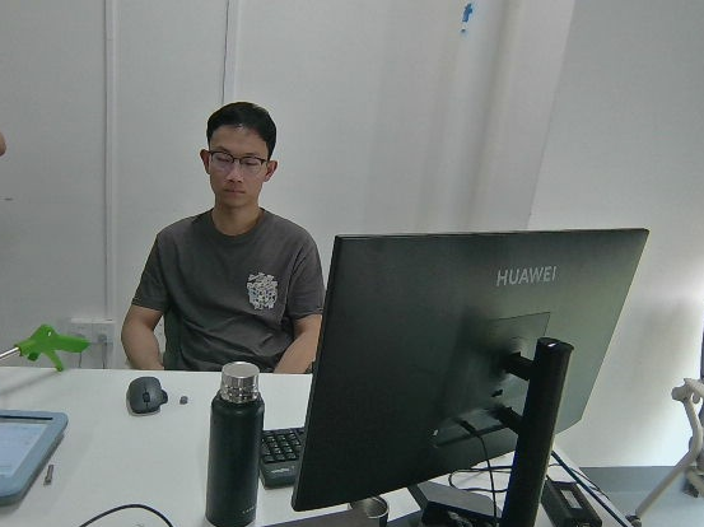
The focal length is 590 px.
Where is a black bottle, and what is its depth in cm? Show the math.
Location: (237, 410)
Endpoints: (209, 443), (258, 447)
Apparent size = √((258 - 209)² + (447 - 443)²) = 49 px
Physical size ≈ 6.5 cm
Distance from the camera = focal length × physical size / apparent size = 590 × 6.5 / 49 = 78.3 cm
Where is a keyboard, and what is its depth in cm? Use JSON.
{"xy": [281, 444], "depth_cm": 98.1}
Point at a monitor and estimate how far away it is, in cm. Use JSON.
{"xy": [441, 321], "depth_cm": 63.5}
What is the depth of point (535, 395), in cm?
67.2
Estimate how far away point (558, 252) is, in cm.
70.7
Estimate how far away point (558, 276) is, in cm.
72.0
